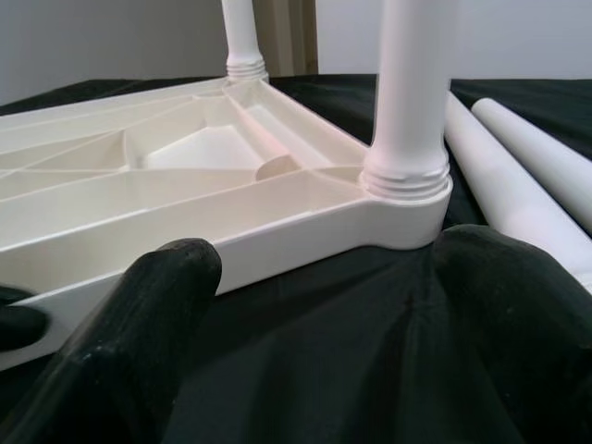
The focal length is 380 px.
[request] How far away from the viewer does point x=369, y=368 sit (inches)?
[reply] About 6 inches.
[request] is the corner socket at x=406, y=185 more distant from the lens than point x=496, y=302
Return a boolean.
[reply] true
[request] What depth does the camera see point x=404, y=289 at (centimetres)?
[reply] Approximately 18 centimetres.
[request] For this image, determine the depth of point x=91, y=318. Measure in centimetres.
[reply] Its depth is about 6 centimetres.
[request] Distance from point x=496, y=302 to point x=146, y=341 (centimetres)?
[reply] That's roughly 6 centimetres.
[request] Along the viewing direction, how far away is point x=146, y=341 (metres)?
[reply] About 0.06 metres.
